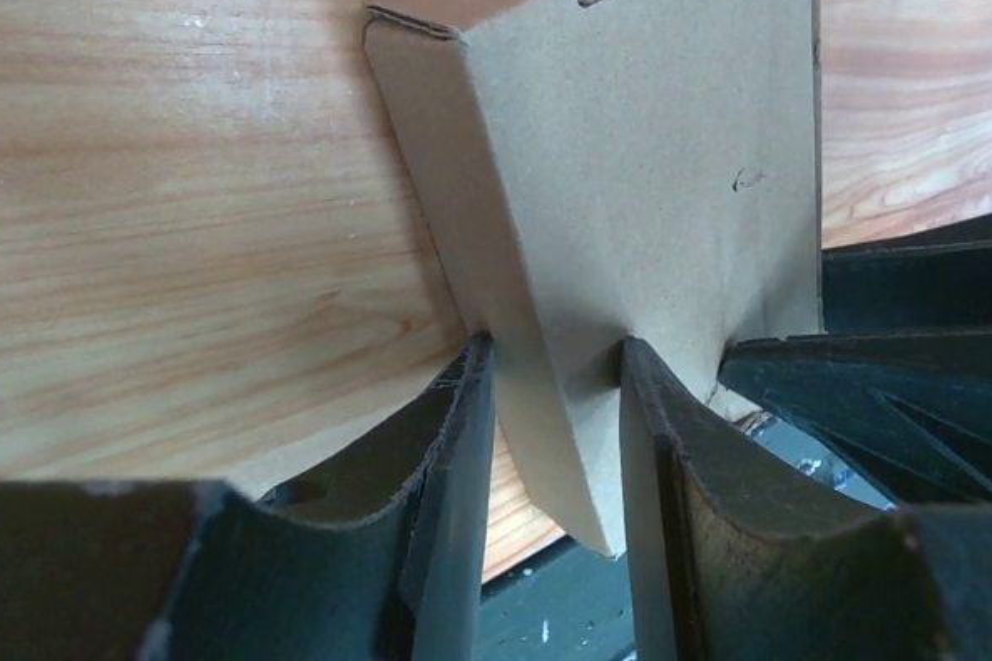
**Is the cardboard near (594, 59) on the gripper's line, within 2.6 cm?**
nope

